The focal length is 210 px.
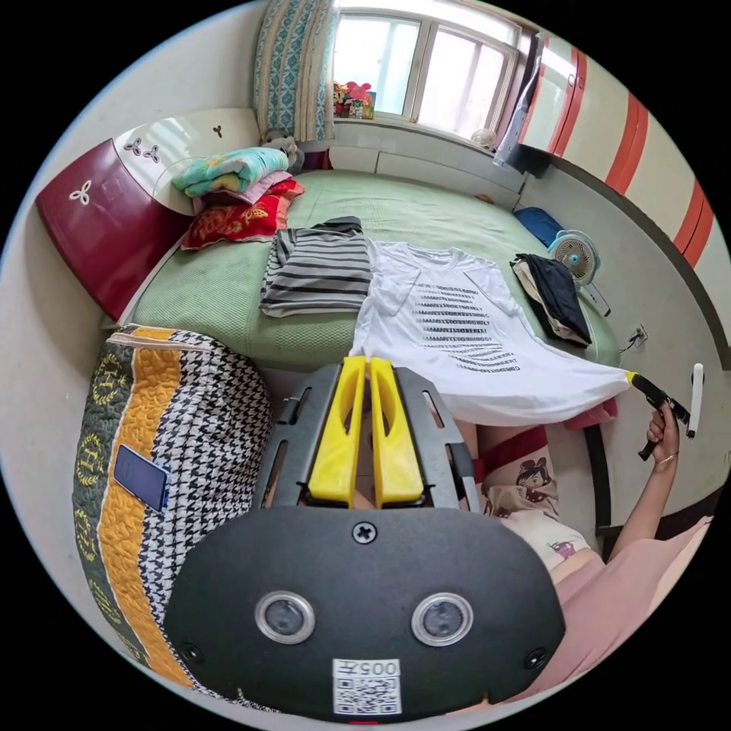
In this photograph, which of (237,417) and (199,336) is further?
(237,417)

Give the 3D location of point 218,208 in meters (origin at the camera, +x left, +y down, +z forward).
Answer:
(0.597, -0.644, 0.574)

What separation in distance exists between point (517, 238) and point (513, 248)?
0.26 metres

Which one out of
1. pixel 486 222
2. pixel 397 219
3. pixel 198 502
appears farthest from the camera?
pixel 486 222

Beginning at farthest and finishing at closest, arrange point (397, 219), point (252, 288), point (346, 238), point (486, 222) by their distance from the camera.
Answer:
point (486, 222)
point (397, 219)
point (346, 238)
point (252, 288)

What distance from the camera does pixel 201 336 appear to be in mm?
422

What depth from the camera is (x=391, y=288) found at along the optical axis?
1.832 ft

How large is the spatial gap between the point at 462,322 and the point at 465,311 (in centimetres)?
4.6

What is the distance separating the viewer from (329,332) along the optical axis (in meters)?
0.49

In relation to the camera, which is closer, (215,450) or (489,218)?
(215,450)

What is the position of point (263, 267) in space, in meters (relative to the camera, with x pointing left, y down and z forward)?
(0.312, -0.305, 0.551)

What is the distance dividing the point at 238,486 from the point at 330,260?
65.2 centimetres

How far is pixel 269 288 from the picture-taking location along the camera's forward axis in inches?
17.67

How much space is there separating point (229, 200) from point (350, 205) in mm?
552

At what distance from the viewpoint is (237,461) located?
17.76 inches

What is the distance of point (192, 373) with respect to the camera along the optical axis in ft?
1.25

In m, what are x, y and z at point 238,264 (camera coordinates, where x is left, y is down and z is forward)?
(0.407, -0.330, 0.551)

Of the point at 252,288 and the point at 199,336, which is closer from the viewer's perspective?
the point at 199,336

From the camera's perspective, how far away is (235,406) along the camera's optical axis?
20.06 inches

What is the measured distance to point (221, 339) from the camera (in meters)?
0.45

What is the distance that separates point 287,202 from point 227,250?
37.9 cm

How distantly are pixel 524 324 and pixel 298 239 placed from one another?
763mm

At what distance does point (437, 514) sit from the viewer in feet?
0.17
